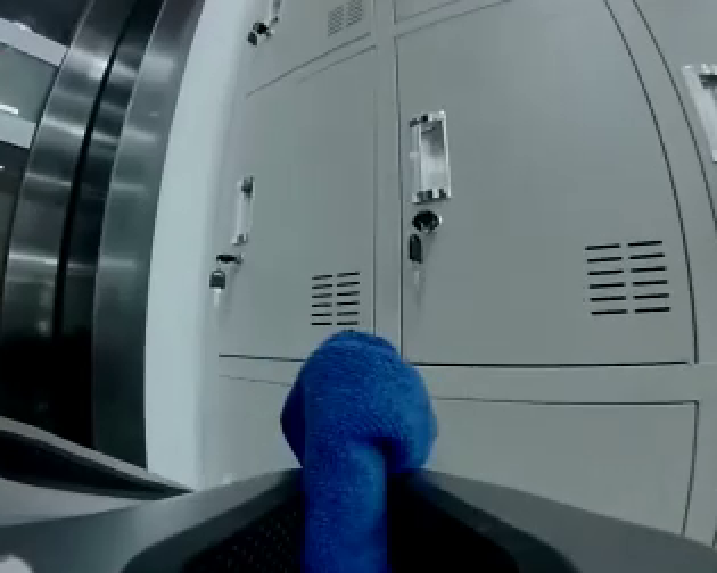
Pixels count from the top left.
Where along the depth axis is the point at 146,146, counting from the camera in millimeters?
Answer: 457 mm
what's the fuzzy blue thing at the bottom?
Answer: it's a blue cloth held in the gripper.
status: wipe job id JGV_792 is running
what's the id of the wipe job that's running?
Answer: JGV_792
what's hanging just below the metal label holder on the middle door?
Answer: a key in a lock
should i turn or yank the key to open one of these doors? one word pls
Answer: turn
